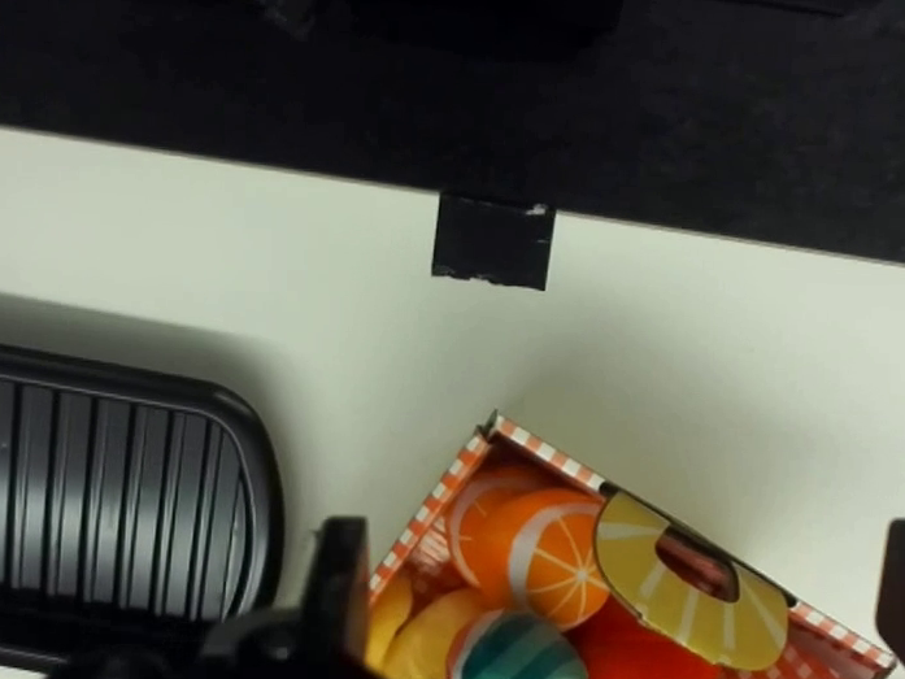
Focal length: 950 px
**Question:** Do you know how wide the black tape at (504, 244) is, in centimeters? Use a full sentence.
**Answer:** For the black tape at (504, 244), the width is 3.2 centimeters.

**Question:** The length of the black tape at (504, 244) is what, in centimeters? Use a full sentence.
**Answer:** The estimate for the length of the black tape at (504, 244) is 4.9 centimeters.

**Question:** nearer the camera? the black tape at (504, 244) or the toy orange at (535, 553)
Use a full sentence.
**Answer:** When the black tape at (504, 244) and the toy orange at (535, 553) are compared by distance to the camera, the closer is the toy orange.

